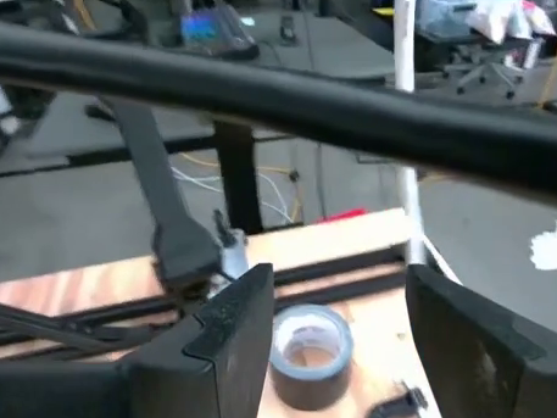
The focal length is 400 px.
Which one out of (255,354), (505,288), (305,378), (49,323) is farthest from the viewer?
(505,288)

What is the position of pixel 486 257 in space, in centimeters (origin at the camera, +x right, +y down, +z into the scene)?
(93.5, 21.8, 169.6)

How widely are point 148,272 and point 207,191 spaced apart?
5.161 ft

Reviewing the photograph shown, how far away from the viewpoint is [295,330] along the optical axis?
506 mm

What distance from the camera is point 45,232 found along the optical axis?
2023mm

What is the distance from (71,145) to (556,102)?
3.392 metres

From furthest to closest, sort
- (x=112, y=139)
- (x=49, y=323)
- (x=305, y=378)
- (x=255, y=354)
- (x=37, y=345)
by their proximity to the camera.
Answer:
1. (x=112, y=139)
2. (x=37, y=345)
3. (x=49, y=323)
4. (x=305, y=378)
5. (x=255, y=354)

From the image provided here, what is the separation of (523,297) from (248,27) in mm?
1430

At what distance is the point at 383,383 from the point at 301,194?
1.727 metres

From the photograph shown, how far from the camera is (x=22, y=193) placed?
232.8cm

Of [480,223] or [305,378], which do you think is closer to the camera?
[305,378]

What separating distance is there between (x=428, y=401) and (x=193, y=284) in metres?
0.326

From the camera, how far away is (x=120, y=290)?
659 mm

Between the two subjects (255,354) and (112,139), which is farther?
(112,139)

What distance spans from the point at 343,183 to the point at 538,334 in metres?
2.220

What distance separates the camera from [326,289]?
612 mm

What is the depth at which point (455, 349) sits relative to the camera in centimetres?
7.5

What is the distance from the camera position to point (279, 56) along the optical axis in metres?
0.879

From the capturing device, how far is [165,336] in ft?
0.215

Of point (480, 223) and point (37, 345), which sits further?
point (480, 223)

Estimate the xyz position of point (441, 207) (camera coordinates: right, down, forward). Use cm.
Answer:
(85.6, -0.7, 200.4)

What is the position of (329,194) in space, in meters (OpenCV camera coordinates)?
(0.287, -0.081, 2.173)

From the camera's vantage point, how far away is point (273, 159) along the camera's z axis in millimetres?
2526
